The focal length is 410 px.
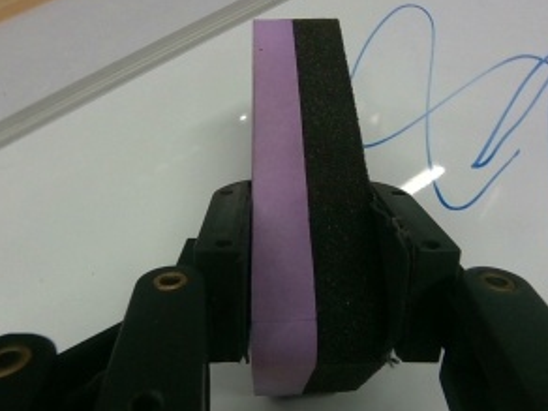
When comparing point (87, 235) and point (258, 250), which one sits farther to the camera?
point (87, 235)

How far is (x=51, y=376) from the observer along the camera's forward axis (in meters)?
0.06

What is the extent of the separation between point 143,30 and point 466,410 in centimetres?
24.1

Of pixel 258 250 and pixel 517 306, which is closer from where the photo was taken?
pixel 517 306

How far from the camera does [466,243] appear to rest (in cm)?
13.9

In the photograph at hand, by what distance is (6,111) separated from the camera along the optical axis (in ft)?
0.70

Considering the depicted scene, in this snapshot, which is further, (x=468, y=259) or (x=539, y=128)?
(x=539, y=128)

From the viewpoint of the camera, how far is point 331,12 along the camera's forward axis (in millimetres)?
211

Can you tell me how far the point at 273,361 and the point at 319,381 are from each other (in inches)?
0.64

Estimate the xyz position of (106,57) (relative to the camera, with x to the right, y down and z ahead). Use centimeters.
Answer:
(-9.4, -8.3, 22.6)

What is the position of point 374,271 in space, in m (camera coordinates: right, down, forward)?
(0.020, 0.013, 0.083)

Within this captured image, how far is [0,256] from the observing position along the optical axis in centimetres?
15.8

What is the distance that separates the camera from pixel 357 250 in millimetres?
85

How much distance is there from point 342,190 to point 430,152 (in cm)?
8.4

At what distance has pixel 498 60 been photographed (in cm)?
18.1

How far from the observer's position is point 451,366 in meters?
0.07

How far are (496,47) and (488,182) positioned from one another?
2.98 inches
